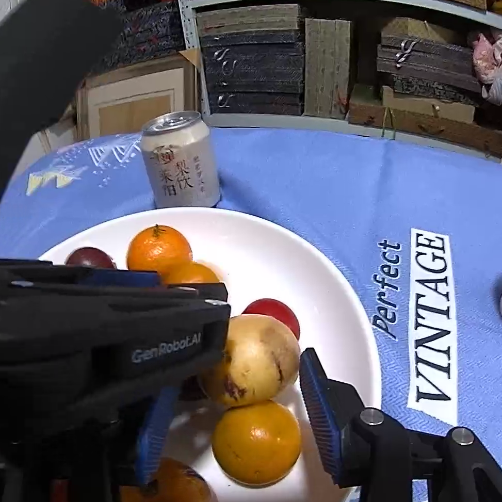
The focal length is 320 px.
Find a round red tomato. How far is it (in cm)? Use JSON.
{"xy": [269, 306], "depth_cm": 16.4}
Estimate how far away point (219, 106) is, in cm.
116.9
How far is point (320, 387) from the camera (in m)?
0.092
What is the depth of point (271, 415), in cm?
11.5
